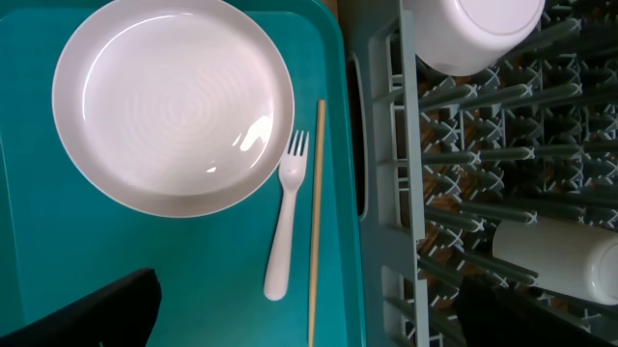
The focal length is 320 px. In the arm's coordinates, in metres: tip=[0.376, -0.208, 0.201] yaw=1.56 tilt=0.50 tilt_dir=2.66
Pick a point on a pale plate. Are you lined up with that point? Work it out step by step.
Pale plate: pixel (172, 95)
Where the gripper would land: (255, 207)
Offset right in the image ~ -0.072 m
Offset up in the image ~ 0.097 m
Image right, in the arm's axes = (cos(yaw), sin(yaw)) = (cos(1.56), sin(1.56)) = (0.011, 1.000)
Image up, in the arm's axes = (-sin(yaw), cos(yaw)) = (-1.000, 0.011)
Move = offset right * image right + offset up * image up = -0.072 * (0.011, 1.000) + 0.097 * (-1.000, 0.011) = (-0.098, -0.071) m
Target = tip + move = (0.376, -0.208) + (-0.098, -0.071) = (0.278, -0.279) m
Distance to move = sqrt((-0.098)**2 + (-0.071)**2) = 0.121 m
Lined up (within 0.02 m)? 0.121 >= 0.02, so no
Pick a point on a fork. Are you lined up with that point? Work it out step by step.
Fork: pixel (293, 167)
Where the gripper would land: (255, 207)
Offset right in the image ~ 0.034 m
Offset up in the image ~ 0.037 m
Image right, in the arm's axes = (cos(yaw), sin(yaw)) = (cos(1.56), sin(1.56)) = (0.011, 1.000)
Image up, in the arm's axes = (-sin(yaw), cos(yaw)) = (-1.000, 0.011)
Move = offset right * image right + offset up * image up = 0.034 * (0.011, 1.000) + 0.037 * (-1.000, 0.011) = (-0.037, 0.034) m
Target = tip + move = (0.376, -0.208) + (-0.037, 0.034) = (0.339, -0.174) m
Distance to move = sqrt((-0.037)**2 + 0.034**2) = 0.050 m
Lined up (within 0.02 m)? 0.050 >= 0.02, so no
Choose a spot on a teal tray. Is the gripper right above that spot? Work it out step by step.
Teal tray: pixel (75, 240)
Where the gripper would land: (255, 207)
Offset right in the image ~ -0.148 m
Offset up in the image ~ -0.027 m
Image right, in the arm's axes = (cos(yaw), sin(yaw)) = (cos(1.56), sin(1.56)) = (0.011, 1.000)
Image up, in the arm's axes = (-sin(yaw), cos(yaw)) = (-1.000, 0.011)
Move = offset right * image right + offset up * image up = -0.148 * (0.011, 1.000) + (-0.027) * (-1.000, 0.011) = (0.025, -0.148) m
Target = tip + move = (0.376, -0.208) + (0.025, -0.148) = (0.401, -0.356) m
Distance to move = sqrt(0.025**2 + (-0.148)**2) = 0.150 m
Lined up (within 0.02 m)? 0.150 >= 0.02, so no
